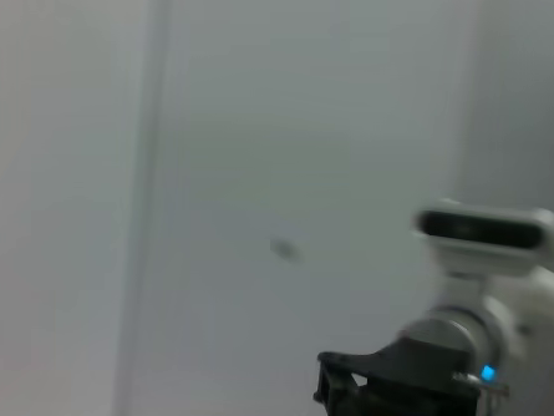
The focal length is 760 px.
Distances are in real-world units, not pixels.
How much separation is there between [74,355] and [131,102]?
0.288m

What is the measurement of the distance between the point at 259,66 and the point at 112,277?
297 millimetres

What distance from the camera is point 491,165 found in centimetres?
84.7

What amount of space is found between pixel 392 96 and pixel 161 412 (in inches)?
18.50

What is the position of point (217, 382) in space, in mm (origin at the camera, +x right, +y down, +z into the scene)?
(-72, 212, 921)

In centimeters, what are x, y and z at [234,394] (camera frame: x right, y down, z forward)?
(-5.1, 22.5, 92.1)

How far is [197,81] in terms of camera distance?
0.881 meters

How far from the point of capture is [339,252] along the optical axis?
886mm

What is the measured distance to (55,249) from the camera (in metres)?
0.745

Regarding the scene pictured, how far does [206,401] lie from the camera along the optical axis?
36.43 inches

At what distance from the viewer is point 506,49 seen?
833 mm

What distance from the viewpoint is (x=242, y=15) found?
2.849 feet

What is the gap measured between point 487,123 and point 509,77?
0.055m

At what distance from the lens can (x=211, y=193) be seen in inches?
35.20

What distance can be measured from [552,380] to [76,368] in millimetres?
525

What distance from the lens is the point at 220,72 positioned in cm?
87.7

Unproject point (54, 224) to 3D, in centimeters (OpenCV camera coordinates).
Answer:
(-21.7, 1.6, 73.7)

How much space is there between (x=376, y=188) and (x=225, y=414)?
328mm
